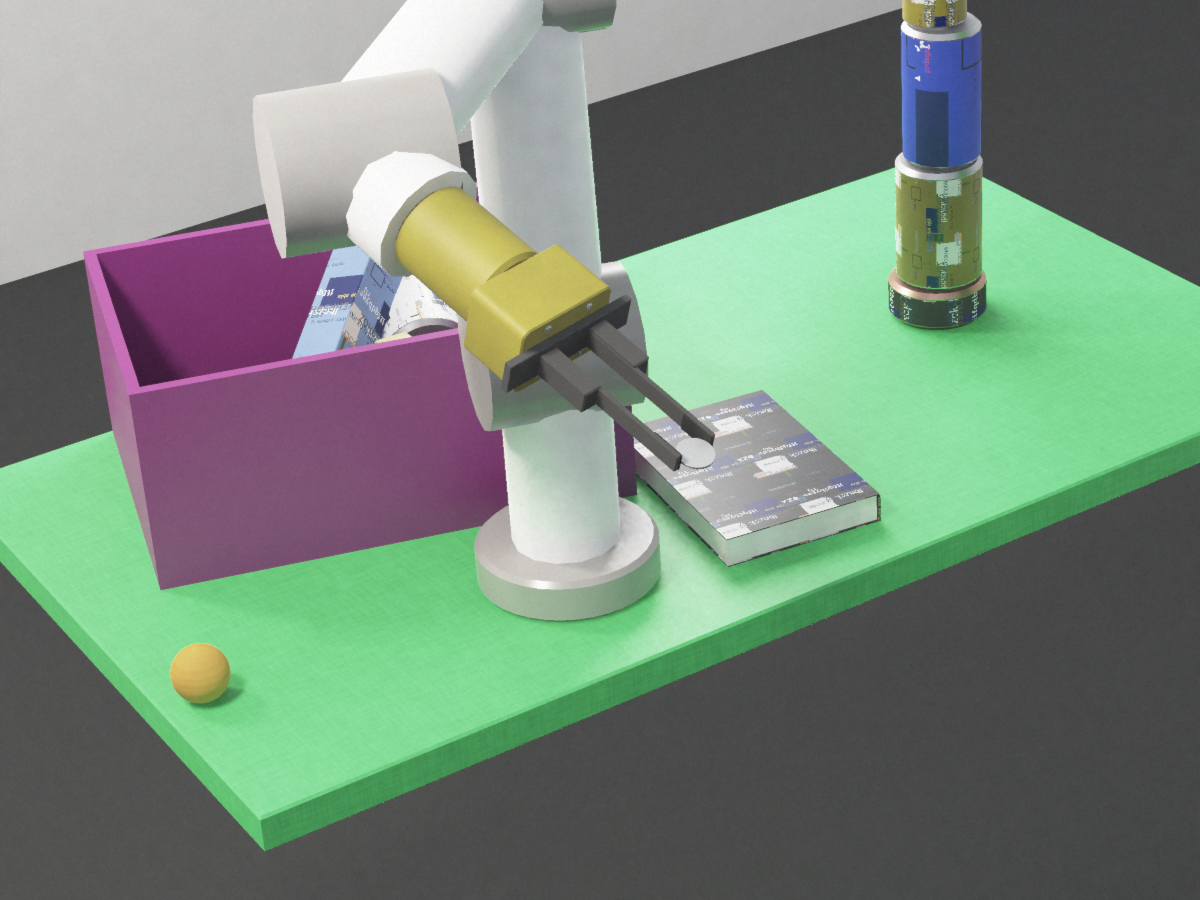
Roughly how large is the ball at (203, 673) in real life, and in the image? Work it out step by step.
Physical span ≈ 4.2 cm
Opposite edges: (170, 673), (230, 673)
Apparent span = 230 − 170 = 60 px
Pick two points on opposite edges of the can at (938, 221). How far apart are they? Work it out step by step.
Physical span ≈ 7.2 cm
Opposite edges: (896, 221), (981, 221)
Apparent span = 981 − 896 = 85 px
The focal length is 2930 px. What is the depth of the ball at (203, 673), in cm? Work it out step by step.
Depth = focal length × physical span ÷ apparent span = 2930 × 4.2 ÷ 60 = 205.1 cm
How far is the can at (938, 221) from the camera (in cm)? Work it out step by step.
Depth = focal length × physical span ÷ apparent span = 2930 × 7.2 ÷ 85 = 248.2 cm
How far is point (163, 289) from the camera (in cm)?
238.7
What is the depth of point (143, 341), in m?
2.404
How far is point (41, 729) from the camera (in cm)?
360.1
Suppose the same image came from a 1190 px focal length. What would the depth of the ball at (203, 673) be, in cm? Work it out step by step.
Depth = focal length × physical span ÷ apparent span = 1190 × 4.2 ÷ 60 = 83.3 cm
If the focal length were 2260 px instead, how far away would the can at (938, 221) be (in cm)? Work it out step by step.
Depth = focal length × physical span ÷ apparent span = 2260 × 7.2 ÷ 85 = 191.4 cm
